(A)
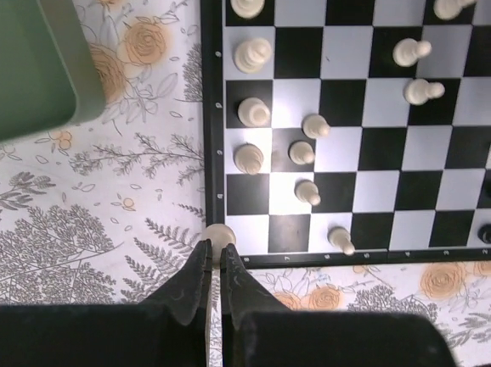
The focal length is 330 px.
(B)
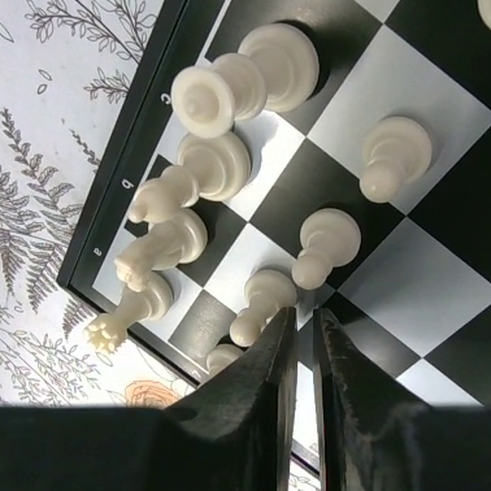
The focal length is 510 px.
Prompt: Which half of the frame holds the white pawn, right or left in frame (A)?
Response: Right

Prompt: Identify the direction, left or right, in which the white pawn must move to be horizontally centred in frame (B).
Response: Left

